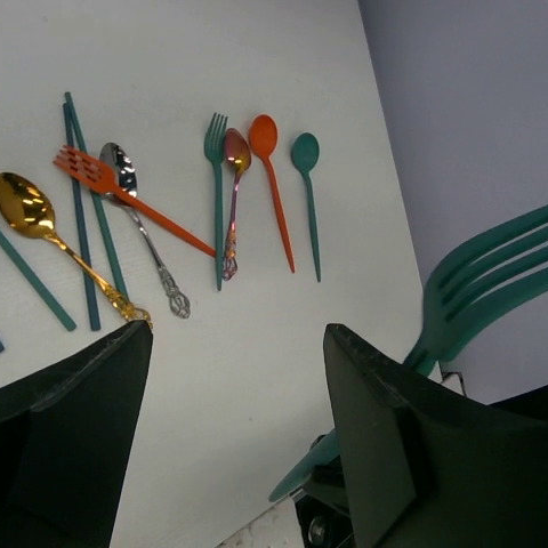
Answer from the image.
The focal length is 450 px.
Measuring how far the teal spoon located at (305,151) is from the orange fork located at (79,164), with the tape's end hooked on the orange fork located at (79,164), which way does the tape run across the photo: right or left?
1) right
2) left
1) right
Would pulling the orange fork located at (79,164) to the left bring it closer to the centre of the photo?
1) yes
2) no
2) no
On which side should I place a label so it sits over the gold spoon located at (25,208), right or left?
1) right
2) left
2) left
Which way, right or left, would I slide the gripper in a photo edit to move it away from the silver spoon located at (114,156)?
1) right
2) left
1) right
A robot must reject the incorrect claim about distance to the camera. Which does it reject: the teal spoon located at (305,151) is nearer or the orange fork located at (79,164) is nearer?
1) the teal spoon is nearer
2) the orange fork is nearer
1) the teal spoon is nearer
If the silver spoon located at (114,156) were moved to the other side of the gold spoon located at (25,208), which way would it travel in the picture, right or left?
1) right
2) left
2) left
